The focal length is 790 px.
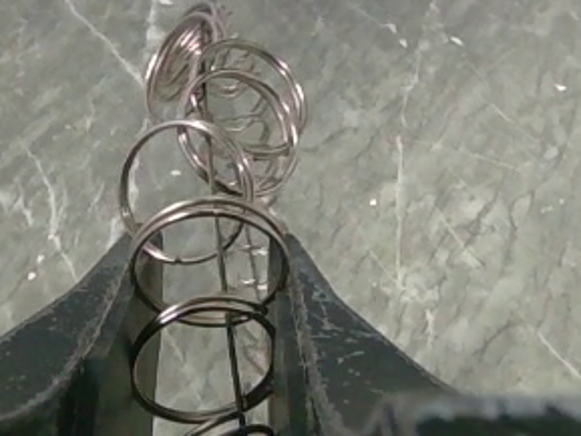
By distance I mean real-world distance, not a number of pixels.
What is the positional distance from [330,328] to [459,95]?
14.78 inches

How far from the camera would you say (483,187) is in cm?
41.7

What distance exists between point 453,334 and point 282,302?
28.1cm

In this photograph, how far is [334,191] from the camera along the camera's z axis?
1.375 feet

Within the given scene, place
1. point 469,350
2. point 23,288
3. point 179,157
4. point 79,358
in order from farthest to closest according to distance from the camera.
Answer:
point 179,157, point 23,288, point 469,350, point 79,358

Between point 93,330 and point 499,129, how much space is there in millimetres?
374

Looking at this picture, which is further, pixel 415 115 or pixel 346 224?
pixel 415 115

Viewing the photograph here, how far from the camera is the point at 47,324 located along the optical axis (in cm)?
9.6

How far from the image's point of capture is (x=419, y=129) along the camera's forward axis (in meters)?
0.440

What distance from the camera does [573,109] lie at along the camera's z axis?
1.450 ft

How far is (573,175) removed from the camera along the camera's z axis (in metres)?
0.419

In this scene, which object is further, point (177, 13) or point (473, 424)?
point (177, 13)

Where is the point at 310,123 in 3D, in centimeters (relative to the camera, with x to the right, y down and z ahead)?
(1.1, -5.4, 44.5)

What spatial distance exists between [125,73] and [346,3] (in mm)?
147

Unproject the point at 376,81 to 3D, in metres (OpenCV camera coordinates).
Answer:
(0.050, -0.080, 0.460)

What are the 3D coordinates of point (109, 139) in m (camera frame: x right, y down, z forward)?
(-0.104, -0.045, 0.444)

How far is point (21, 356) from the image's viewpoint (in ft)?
0.283

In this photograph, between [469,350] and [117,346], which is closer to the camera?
[117,346]

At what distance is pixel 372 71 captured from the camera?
46.5cm

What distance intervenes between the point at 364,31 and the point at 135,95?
0.146 metres

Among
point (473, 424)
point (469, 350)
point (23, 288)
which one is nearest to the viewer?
point (473, 424)

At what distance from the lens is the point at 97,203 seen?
0.421 meters

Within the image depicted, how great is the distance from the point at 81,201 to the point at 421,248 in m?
0.181
